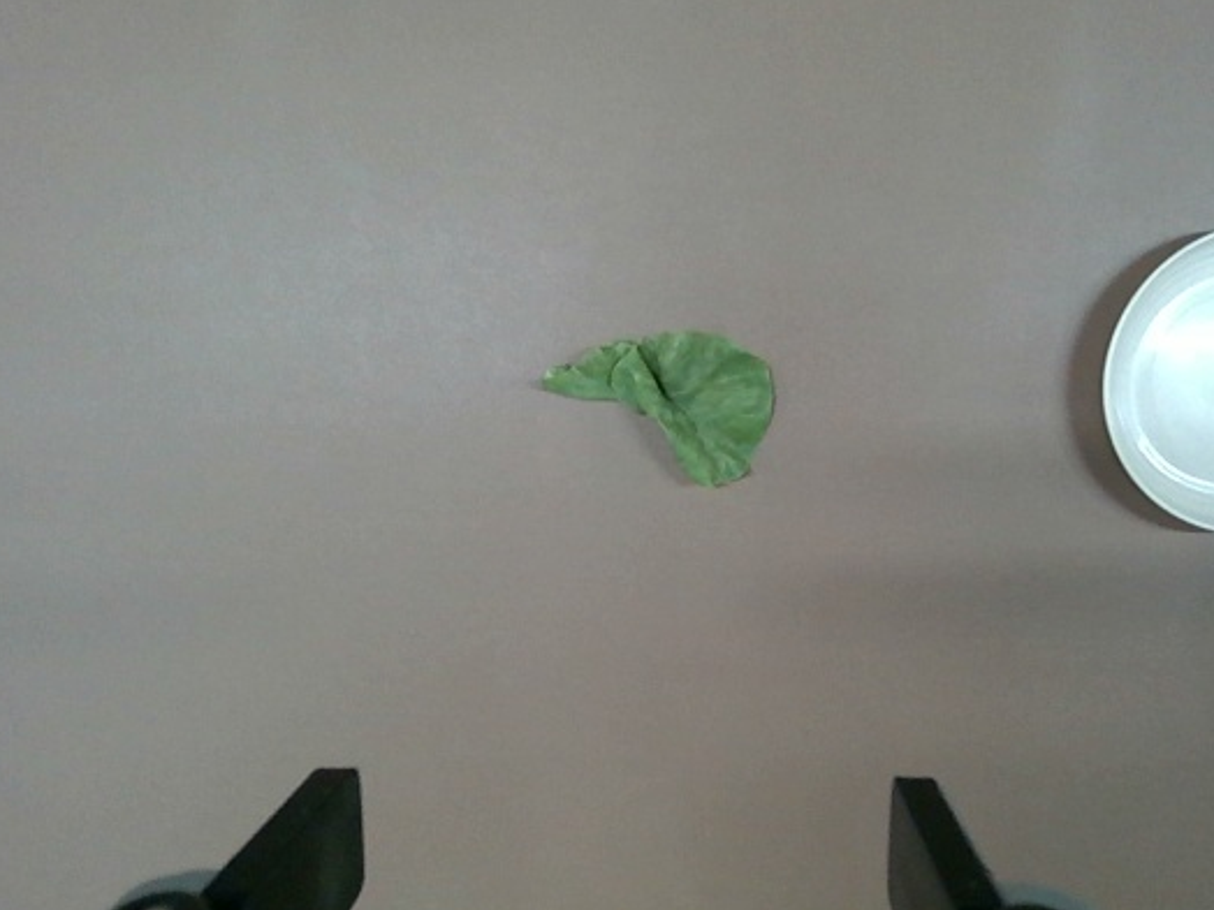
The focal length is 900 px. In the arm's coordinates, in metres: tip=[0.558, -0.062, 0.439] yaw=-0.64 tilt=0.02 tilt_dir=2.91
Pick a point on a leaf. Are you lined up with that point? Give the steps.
Leaf: pixel (710, 392)
Where the gripper would land: (680, 512)
Offset right in the picture ~ 0.021 m
Offset up in the picture ~ 0.079 m
Picture right, in the arm's axes = (cos(yaw), sin(yaw)) = (cos(-0.64), sin(-0.64)) = (0.802, -0.597)
Picture up, in the arm's axes = (-sin(yaw), cos(yaw)) = (0.597, 0.802)
Move = offset right * picture right + offset up * picture up = 0.021 * (0.802, -0.597) + 0.079 * (0.597, 0.802) = (0.064, 0.051) m
Target = tip + move = (0.558, -0.062) + (0.064, 0.051) = (0.622, -0.011) m
Distance to move = sqrt(0.064**2 + 0.051**2) = 0.082 m
Lined up (within 0.02 m)? 0.082 >= 0.02, so no
